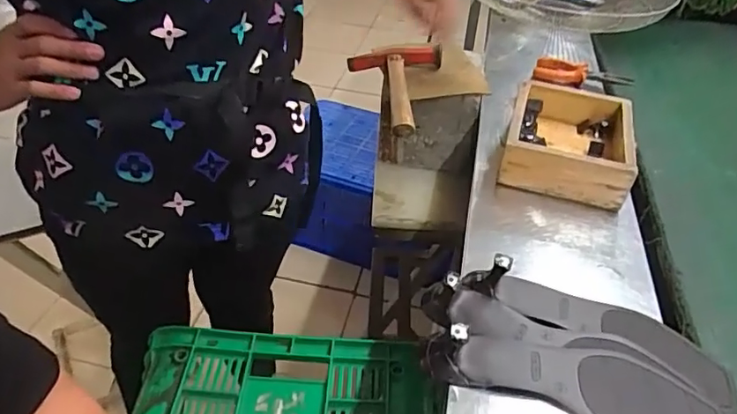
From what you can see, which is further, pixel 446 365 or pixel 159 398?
pixel 159 398

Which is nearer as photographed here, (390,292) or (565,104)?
(565,104)

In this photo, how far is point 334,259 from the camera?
175.4 cm

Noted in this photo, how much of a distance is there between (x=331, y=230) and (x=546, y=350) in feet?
4.12

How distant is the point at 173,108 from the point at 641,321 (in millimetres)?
506

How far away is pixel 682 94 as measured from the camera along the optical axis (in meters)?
1.05

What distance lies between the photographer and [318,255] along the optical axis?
1.75m

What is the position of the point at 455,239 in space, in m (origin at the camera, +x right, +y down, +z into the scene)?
(0.134, 0.050, 0.830)

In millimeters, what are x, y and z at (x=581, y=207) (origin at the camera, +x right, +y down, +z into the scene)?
(261, 1, 661)

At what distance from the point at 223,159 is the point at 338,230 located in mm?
1117

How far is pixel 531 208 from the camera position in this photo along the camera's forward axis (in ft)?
2.15

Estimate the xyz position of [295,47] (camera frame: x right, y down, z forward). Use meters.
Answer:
(-0.089, -0.196, 0.661)

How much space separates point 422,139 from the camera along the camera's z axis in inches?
34.52

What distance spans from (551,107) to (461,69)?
16.7 cm

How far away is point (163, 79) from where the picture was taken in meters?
0.55

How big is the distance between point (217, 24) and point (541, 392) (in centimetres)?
46.5

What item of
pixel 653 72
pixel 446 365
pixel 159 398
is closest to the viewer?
pixel 446 365

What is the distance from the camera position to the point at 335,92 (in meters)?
2.77

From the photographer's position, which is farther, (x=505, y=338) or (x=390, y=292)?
(x=390, y=292)

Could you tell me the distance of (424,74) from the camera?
33.20 inches

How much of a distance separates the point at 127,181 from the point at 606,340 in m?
0.51

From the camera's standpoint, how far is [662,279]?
0.61 meters

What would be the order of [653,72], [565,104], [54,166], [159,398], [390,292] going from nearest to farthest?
[54,166]
[159,398]
[565,104]
[653,72]
[390,292]
